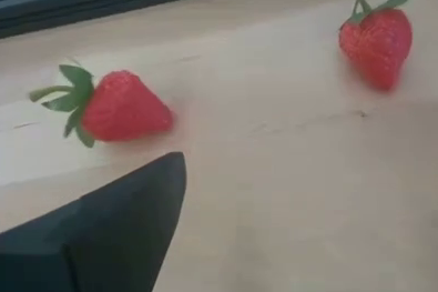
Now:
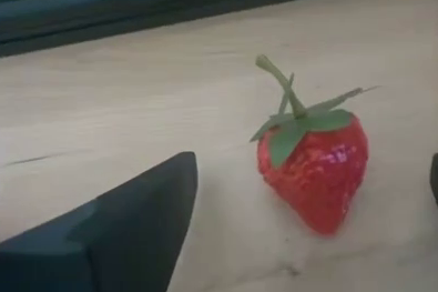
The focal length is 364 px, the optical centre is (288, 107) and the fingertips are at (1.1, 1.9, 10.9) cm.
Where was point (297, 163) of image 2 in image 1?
[367, 30]
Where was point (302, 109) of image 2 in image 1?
[369, 9]
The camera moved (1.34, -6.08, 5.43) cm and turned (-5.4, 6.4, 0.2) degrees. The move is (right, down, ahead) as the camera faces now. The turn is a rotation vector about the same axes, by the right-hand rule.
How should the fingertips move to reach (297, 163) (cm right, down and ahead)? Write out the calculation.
Match in image 1: (367, 30)
Lens distortion: small
With the camera's turn undone = (367, 30) rotated by (5.4, -6.4, -0.2) degrees = (326, -5)
Parallax in y = -5 − 163 = -168 px
Pixels from centre = -5 − 107 = -112 px
Depth = (focal length × move down − pixels from centre × move ahead) ÷ parallax = (364 × (-6.08) − (-112) × 5.43) ÷ (-168) = (-2213.12 − (-608.16)) ÷ (-168) = -1604.96 ÷ (-168) = 9.6 cm
Right of the camera = (x − centre x) × depth ÷ focal length = (297 − 288) × 9.6 ÷ 364 = 0.2 cm
Down from the camera = (y − centre y) × depth ÷ focal length = (163 − 107) × 9.6 ÷ 364 = 1.5 cm
Offset = (right, down, depth) − fingertips = (0.2, 1.5, 9.6) − (1.1, 1.9, 10.9) = (-0.9, -0.4, -1.3) cm
Would the fingertips close on that exact spot? yes
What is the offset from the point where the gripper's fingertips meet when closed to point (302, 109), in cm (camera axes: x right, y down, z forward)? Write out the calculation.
Match in image 1: (369, 9)
Lens distortion: small
With the camera's turn undone = (369, 9) rotated by (5.4, -6.4, -0.2) degrees = (329, -27)
Parallax in y = -27 − 109 = -136 px
Pixels from centre = -27 − 107 = -134 px
Depth = (focal length × move down − pixels from centre × move ahead) ÷ parallax = (364 × (-6.08) − (-134) × 5.43) ÷ (-136) = (-2213.12 − (-727.62)) ÷ (-136) = -1485.5 ÷ (-136) = 10.9 cm
Right of the camera = (x − centre x) × depth ÷ focal length = (302 − 288) × 10.9 ÷ 364 = 0.4 cm
Down from the camera = (y − centre y) × depth ÷ focal length = (109 − 107) × 10.9 ÷ 364 = 0.1 cm
Offset = (right, down, depth) − fingertips = (0.4, 0.1, 10.9) − (1.1, 1.9, 10.9) = (-0.7, -1.8, 0.0) cm
Would the fingertips close on that exact spot? maybe
